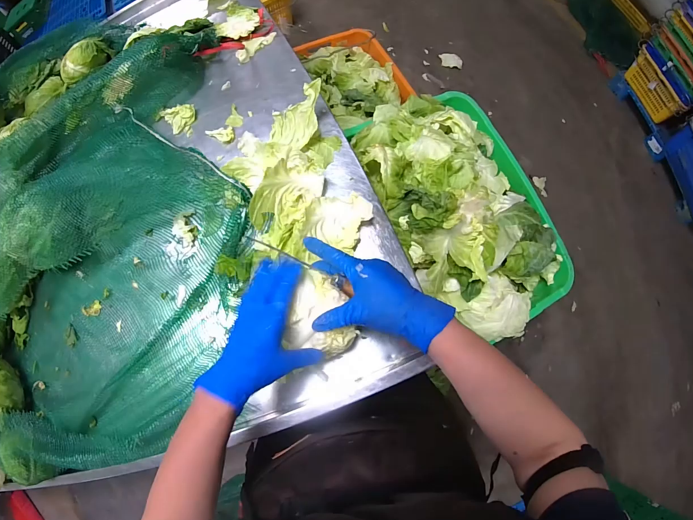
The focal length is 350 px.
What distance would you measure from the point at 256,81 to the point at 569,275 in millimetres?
878

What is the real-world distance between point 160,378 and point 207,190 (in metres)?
0.324

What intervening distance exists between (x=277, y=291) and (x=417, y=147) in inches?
17.28

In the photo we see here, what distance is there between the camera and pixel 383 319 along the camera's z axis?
14.63 inches

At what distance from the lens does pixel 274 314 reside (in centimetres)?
37.0

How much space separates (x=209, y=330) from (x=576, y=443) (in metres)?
0.525

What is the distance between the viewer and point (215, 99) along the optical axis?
0.599 m

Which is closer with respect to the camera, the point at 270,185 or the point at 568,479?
the point at 568,479

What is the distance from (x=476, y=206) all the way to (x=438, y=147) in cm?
13.9

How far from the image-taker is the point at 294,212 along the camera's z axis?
540 mm

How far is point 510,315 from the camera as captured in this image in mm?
680

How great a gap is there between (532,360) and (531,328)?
0.196m

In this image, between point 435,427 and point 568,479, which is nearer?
point 568,479

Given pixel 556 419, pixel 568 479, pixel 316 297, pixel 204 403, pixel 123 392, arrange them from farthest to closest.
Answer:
pixel 123 392 → pixel 316 297 → pixel 204 403 → pixel 556 419 → pixel 568 479

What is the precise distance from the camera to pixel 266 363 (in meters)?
0.348

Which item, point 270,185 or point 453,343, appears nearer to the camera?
point 453,343

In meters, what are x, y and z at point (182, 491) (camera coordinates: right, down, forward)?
(-0.163, 0.234, 0.266)

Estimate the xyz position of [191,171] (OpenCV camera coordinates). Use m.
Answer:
(-0.247, -0.147, 0.511)

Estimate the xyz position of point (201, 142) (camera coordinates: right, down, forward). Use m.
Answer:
(-0.267, -0.225, 0.586)

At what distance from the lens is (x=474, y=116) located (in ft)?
2.806

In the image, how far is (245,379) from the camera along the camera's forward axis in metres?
0.334

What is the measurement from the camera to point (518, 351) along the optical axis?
142.8 centimetres

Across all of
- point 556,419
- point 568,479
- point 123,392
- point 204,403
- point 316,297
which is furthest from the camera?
point 123,392
